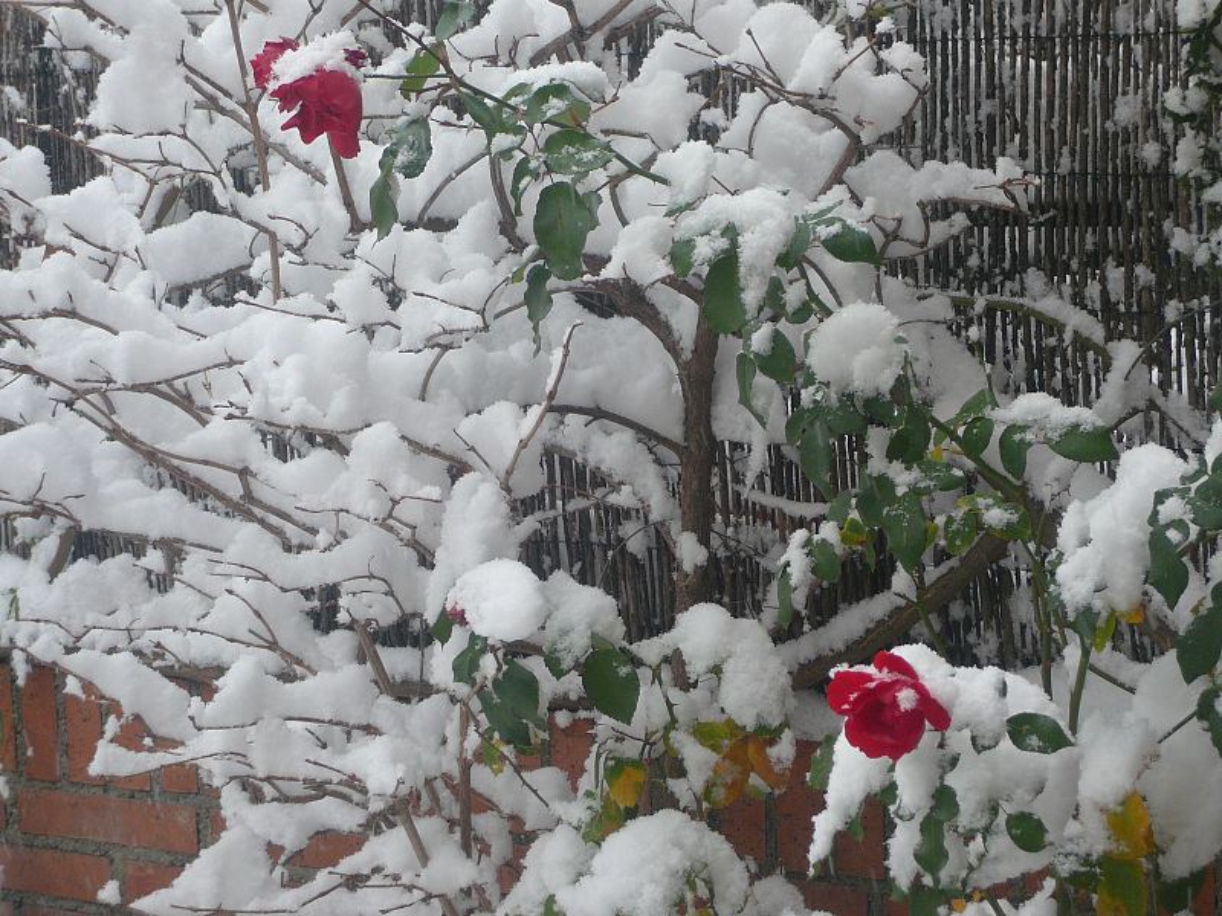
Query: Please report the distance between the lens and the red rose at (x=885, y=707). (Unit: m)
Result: 1.451 meters
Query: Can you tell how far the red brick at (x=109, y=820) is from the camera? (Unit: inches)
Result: 94.6 inches
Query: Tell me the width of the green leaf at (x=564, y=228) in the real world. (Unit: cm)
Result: 5.0 centimeters
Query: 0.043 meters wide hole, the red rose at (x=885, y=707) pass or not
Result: No
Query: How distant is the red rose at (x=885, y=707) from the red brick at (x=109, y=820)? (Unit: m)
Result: 1.280 meters
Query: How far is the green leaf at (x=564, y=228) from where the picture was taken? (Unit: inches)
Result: 62.6 inches
